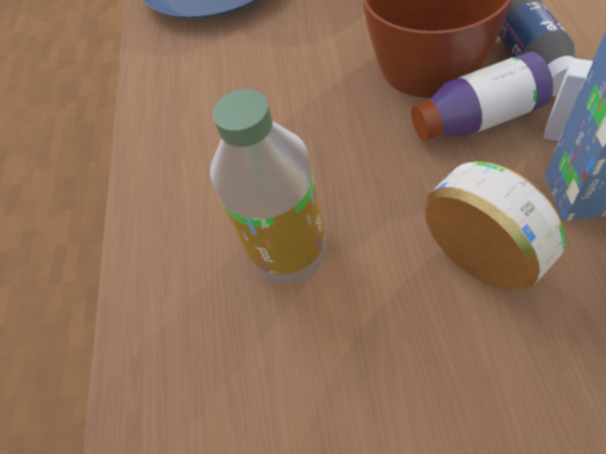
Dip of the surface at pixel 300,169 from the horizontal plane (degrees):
61°
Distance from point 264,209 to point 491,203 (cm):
13.0 centimeters
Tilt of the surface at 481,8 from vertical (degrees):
12°
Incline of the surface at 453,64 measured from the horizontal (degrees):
79°
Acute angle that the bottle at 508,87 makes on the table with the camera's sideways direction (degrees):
20°
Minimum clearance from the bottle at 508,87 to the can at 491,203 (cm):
6.2 centimeters
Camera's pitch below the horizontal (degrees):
57°
